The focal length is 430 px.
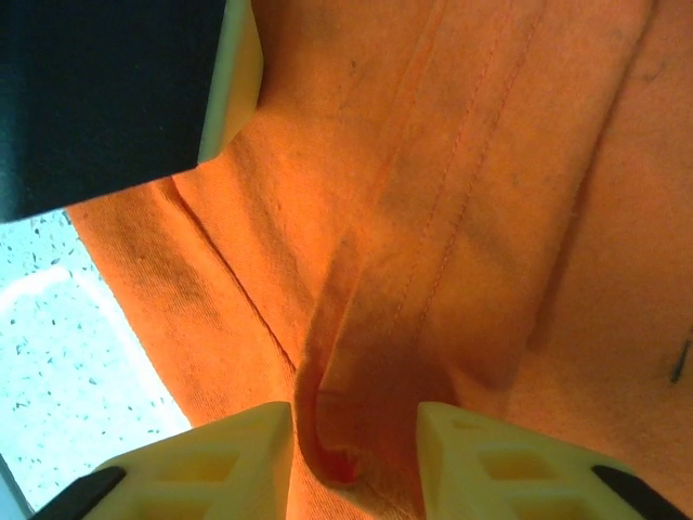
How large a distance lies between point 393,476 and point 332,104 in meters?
0.097

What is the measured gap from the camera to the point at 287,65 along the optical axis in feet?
0.357

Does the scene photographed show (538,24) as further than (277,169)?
No

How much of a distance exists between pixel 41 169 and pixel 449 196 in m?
0.080

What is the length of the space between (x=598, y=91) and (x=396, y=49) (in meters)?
0.047

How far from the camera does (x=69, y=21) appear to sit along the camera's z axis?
0.188 feet

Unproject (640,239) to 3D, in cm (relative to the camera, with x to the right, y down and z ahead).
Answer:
(7.0, -0.6, 10.0)

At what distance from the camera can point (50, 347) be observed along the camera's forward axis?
0.154 m

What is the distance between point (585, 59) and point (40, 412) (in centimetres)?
20.9

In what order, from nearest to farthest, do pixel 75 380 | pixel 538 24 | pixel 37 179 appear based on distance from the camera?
pixel 37 179 < pixel 538 24 < pixel 75 380

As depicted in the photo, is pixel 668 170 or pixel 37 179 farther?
pixel 668 170

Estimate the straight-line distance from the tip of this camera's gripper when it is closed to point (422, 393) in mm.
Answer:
23

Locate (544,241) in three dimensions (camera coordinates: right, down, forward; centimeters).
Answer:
(4.6, -0.6, 10.0)

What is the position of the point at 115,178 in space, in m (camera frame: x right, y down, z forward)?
(-0.040, -0.015, 0.073)

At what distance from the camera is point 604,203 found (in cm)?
10.0

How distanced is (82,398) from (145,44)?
0.137m

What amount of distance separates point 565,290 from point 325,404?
0.067m

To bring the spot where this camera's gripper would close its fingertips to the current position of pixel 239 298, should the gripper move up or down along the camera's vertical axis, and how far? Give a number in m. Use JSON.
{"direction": "up", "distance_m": 0.025}

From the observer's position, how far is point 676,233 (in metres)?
0.098

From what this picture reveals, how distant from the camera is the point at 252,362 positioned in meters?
0.123

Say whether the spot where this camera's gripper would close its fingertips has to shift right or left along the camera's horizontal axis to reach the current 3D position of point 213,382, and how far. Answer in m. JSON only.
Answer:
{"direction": "left", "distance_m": 0.042}

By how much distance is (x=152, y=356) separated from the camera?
0.425 feet

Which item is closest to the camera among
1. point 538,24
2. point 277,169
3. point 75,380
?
point 538,24

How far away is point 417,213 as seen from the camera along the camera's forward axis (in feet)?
0.340

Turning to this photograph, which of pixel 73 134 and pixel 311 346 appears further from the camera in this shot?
pixel 311 346

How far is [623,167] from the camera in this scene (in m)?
0.099

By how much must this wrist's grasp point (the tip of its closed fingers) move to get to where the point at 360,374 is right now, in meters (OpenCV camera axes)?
(0.002, -0.007, 0.015)
